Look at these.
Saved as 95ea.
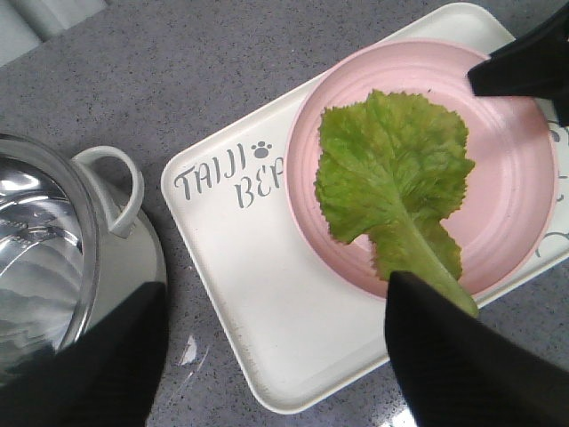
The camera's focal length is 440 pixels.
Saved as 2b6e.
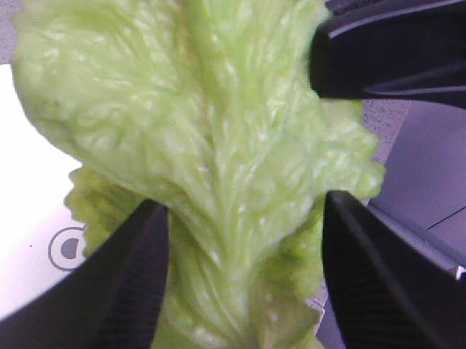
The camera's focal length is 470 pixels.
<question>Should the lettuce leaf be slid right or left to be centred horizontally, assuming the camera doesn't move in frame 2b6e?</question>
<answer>right</answer>
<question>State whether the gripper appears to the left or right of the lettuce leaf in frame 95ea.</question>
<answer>left</answer>
